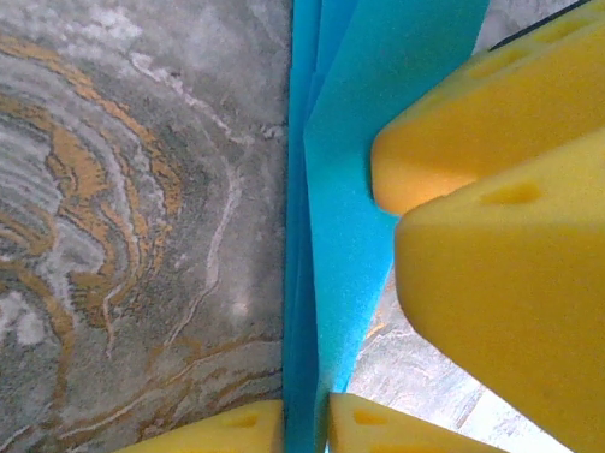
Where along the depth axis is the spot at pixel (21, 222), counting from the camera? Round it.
about 6cm

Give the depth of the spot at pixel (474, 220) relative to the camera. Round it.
about 5cm

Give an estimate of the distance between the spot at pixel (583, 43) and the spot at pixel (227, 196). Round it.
about 6cm

